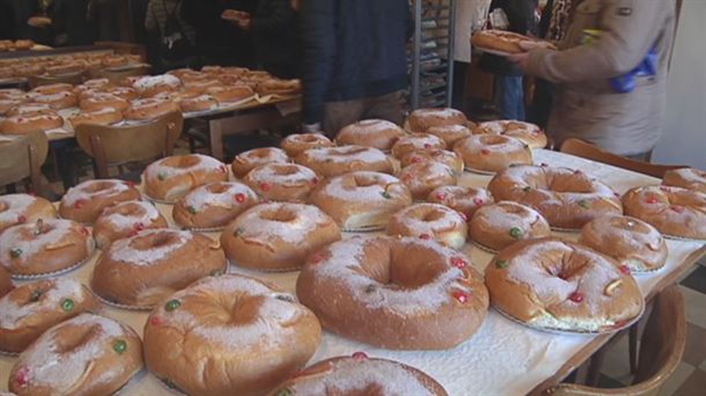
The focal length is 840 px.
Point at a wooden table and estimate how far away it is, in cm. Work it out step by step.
Position in the image: (249, 120)
Edges: (208, 133), (300, 105)
Span in the image = sqrt((300 - 208)^2 + (133 - 105)^2) = 96 px
True span: about 37.7 cm
Distance = focal length * true span / span in the image = 840 * 37.7 / 96 = 329.9 cm
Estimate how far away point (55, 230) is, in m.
1.733
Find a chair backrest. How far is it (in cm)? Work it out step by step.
Position in the image: (613, 158)
Edges: (561, 145), (685, 166)
Span in the image = sqrt((685 - 561)^2 + (166 - 145)^2) = 126 px
True span: about 35.6 cm
Distance = focal length * true span / span in the image = 840 * 35.6 / 126 = 237.3 cm
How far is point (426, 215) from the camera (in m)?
1.816
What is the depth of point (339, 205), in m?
1.865
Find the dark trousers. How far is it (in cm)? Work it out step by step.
Position in the image: (361, 112)
Edges: (323, 119), (401, 103)
Span in the image = sqrt((401 - 323)^2 + (119 - 103)^2) = 80 px
True span: about 27.8 cm
Distance = focal length * true span / span in the image = 840 * 27.8 / 80 = 291.9 cm
